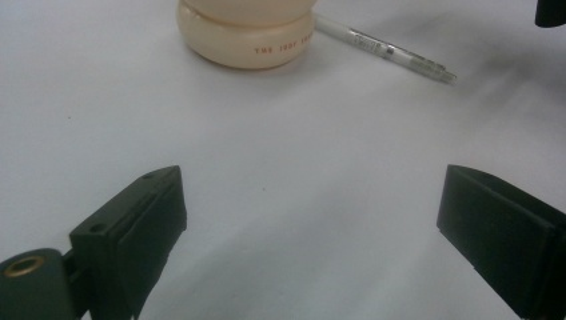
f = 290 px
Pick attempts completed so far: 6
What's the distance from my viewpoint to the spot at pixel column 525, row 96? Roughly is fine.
The spot at pixel column 525, row 96 sits about 237 millimetres away.
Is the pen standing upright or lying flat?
The pen is lying flat on the white surface.
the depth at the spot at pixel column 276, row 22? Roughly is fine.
Roughly 185 millimetres.
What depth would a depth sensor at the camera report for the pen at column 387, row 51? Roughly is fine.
It's about 241 millimetres away.
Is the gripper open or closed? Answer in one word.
Open
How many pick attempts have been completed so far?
So far, 6 pick attempts have been completed.
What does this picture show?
Two dark gripper jaws are held over a white surface, with a rounded cream-coloured object and a clear and silver pen near the top.
